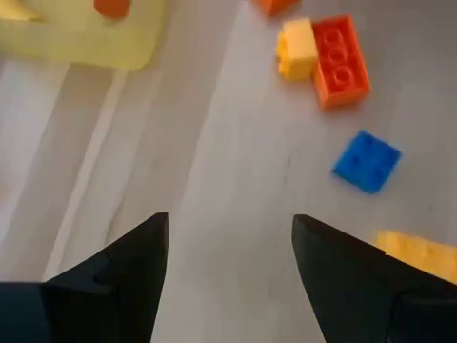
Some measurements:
With the yellow bin at pixel (75, 36) as reference, pick right or left: where is the orange block at pixel (342, 84) in the image?
(a) right
(b) left
(a)

Is the orange block at pixel (342, 84) too wide to fit in the gripper, which opens to 2 cm?
(a) Yes
(b) No
(a)

In the frame, is the small yellow block at pixel (296, 44) to the right or to the left of the yellow bin at pixel (75, 36)?
(a) right
(b) left
(a)

Is the small yellow block at pixel (296, 44) wider than 1.3 cm in width?
(a) Yes
(b) No
(a)

